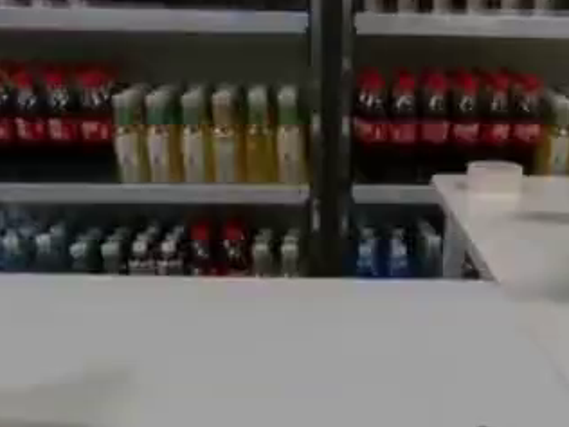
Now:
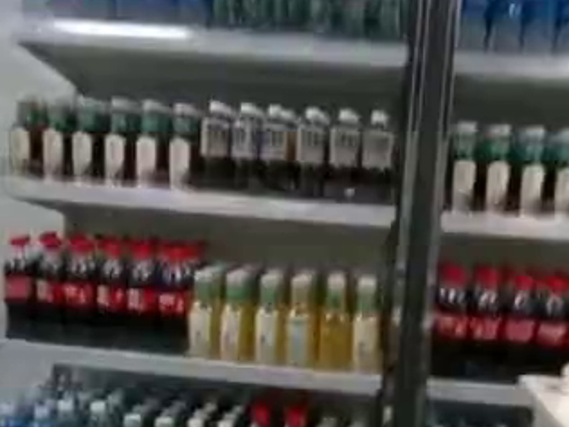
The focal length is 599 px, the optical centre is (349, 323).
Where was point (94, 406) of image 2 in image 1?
[39, 239]
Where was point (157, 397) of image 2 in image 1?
[98, 225]
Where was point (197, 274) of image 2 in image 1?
[115, 98]
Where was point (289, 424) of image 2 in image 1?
[228, 238]
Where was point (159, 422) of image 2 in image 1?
[105, 249]
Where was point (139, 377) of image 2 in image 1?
[77, 207]
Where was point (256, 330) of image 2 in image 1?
[184, 151]
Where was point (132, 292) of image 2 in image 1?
[52, 122]
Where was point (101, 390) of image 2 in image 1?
[42, 223]
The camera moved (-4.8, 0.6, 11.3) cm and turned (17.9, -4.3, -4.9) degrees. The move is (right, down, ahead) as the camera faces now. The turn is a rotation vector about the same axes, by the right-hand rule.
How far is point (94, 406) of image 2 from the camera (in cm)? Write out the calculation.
Same point in image 1: (39, 239)
Lens distortion: small
Without the rotation = (39, 239) rotated by (-17.9, 4.3, 4.9) degrees = (94, 404)
Parallax in y = 404 − 406 = -2 px, too small to triangulate
Depth by eye ≈ 133.1 cm
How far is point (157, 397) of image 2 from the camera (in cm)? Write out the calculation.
Same point in image 1: (98, 225)
Lens distortion: small
Without the rotation = (98, 225) rotated by (-17.9, 4.3, 4.9) degrees = (152, 395)
Parallax in x = 152 − 157 = -5 px, too small to triangulate
Depth by eye ≈ 148.3 cm
